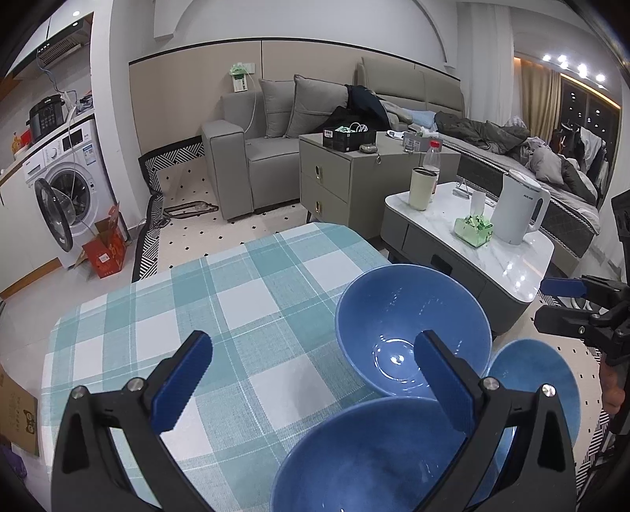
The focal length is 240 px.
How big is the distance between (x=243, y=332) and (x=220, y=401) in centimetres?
10.0

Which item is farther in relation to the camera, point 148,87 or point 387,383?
point 148,87

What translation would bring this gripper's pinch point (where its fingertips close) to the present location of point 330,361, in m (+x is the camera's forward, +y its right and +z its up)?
(0.144, 0.021, -0.086)

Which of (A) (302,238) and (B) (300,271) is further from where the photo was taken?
(A) (302,238)

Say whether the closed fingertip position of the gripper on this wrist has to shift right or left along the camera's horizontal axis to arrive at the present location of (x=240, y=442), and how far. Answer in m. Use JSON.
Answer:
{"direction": "left", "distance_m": 0.076}

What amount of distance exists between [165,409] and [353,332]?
0.204 m

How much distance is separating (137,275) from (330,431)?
1.252 meters

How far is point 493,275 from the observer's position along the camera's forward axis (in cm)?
50.6

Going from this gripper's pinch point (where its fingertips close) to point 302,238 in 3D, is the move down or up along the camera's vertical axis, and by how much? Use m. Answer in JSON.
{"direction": "up", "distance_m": 0.079}

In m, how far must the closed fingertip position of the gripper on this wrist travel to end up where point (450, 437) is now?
0.159

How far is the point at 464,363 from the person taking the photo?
7.6 centimetres

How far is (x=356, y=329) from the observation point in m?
0.250

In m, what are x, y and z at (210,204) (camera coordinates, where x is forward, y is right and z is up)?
(1.530, -0.711, 0.394)

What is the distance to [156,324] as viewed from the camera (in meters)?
0.303

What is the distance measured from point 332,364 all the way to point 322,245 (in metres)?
0.235

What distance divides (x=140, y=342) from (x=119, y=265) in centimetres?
112.2

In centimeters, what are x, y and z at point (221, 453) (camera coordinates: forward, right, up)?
(18.1, -9.6, -20.2)

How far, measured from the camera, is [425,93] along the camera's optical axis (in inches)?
80.34

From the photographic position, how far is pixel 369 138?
80.9cm

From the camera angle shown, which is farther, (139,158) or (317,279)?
(139,158)

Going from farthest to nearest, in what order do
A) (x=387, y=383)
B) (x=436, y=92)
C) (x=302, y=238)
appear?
(x=436, y=92)
(x=302, y=238)
(x=387, y=383)

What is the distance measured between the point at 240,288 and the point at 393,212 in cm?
58.3

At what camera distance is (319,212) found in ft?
3.602

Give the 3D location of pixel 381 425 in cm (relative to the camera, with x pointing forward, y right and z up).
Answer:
(15.9, 5.6, -13.3)

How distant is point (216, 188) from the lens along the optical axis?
1.189m

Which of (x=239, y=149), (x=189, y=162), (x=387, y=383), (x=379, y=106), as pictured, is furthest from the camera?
(x=189, y=162)

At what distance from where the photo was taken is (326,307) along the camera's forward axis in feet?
1.110
